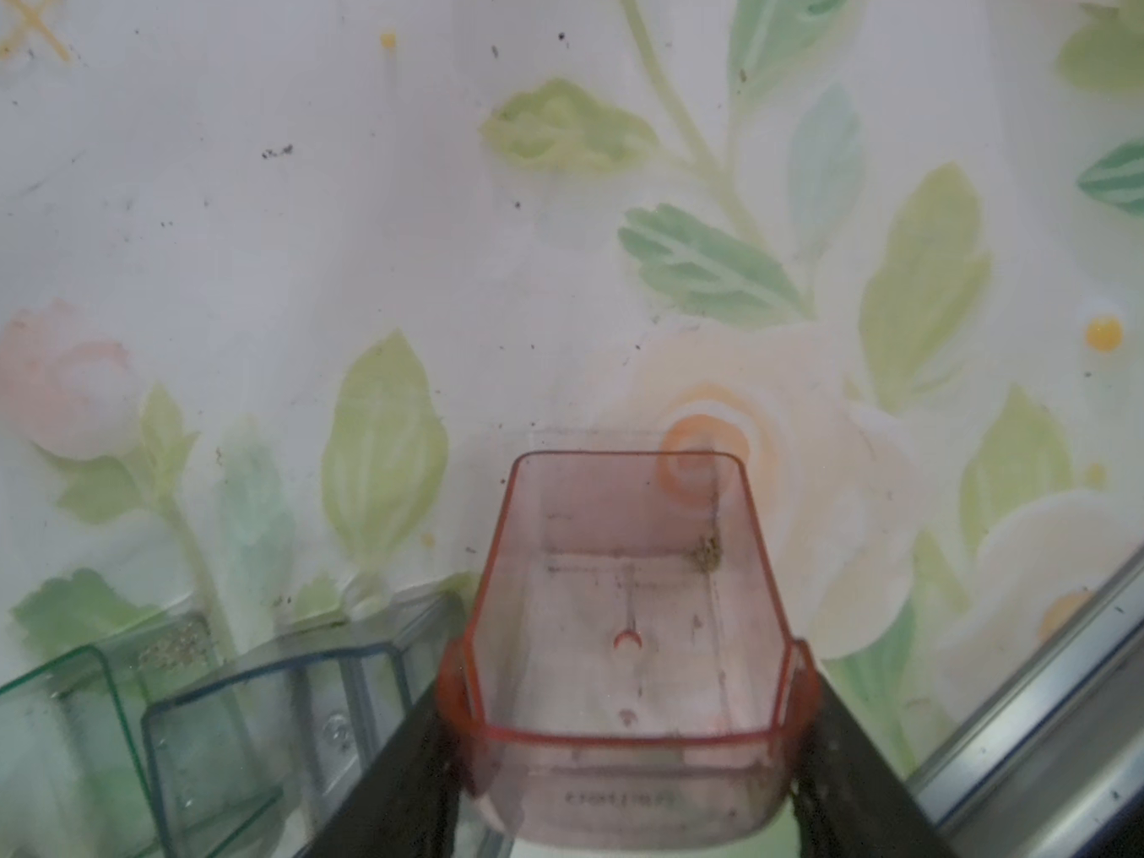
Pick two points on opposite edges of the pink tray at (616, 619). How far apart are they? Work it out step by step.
True size ≈ 6.0 cm
Edge pixels: (449, 649), (809, 649)
Size in the image = 809 - 449 = 360 px
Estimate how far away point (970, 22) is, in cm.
13.9
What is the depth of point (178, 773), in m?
0.145
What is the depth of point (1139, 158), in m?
0.136
